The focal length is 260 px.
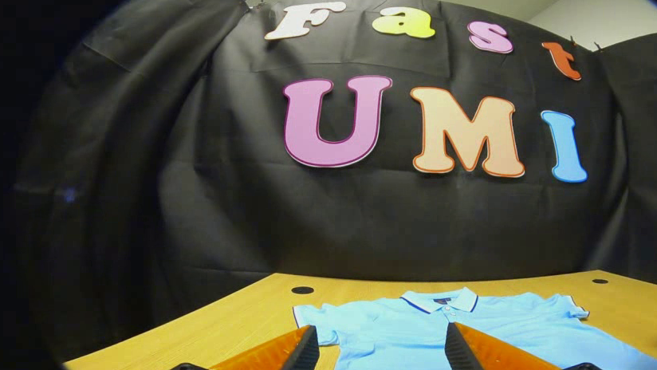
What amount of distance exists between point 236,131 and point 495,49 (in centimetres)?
94.7

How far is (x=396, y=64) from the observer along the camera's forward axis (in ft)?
2.322

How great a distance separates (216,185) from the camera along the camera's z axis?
29.31 inches

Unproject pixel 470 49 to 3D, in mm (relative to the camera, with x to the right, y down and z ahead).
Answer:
(445, -573, 678)

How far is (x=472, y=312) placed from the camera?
0.345m

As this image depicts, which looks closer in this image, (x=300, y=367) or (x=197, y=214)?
(x=300, y=367)

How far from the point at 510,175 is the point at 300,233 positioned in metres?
0.626

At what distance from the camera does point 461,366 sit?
0.253ft

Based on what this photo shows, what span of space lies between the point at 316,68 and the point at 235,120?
1.015ft

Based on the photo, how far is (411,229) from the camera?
0.626 metres

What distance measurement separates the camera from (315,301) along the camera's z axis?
0.463 metres

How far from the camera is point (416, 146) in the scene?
0.653 metres

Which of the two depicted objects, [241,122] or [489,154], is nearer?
[489,154]

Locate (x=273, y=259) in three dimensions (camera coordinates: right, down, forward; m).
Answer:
(-0.163, 0.233, 0.691)

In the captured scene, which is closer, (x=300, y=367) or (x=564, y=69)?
(x=300, y=367)

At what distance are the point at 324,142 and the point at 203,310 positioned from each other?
1.795 feet

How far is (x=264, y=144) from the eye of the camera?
2.407 ft

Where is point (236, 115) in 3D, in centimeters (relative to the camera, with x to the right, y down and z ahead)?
(-30.6, -26.1, 76.9)

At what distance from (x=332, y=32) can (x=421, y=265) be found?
0.926 meters

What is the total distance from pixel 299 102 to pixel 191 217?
0.519 m

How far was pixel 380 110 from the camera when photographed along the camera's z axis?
0.687m
